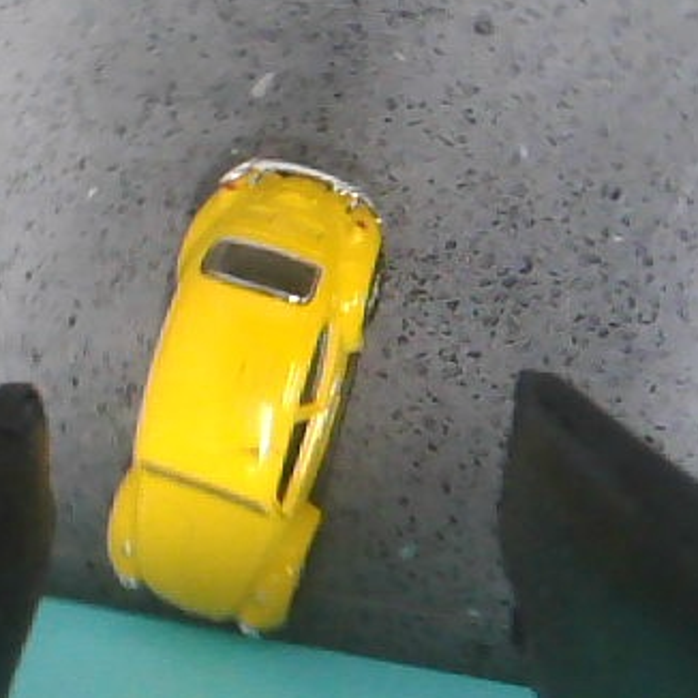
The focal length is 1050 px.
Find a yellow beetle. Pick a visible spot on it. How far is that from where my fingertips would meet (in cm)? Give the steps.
Where the fingertips would meet: at (263, 505), depth ≈ 11.6 cm
Yellow beetle: at (215, 521), depth ≈ 22.6 cm
Ahead = object depth - fingertip depth = 22.6 - 11.6 = 11.0 cm
Right of the fingertips ≈ -1.1 cm
Down from the fingertips ≈ 3.5 cm
Straight-line distance = √(ahead² + right² + down²) = √(11.0² + (-1.1)² + 3.5²) = 11.6 cm
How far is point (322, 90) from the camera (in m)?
0.255
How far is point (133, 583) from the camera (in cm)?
25.1
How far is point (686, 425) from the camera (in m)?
0.235
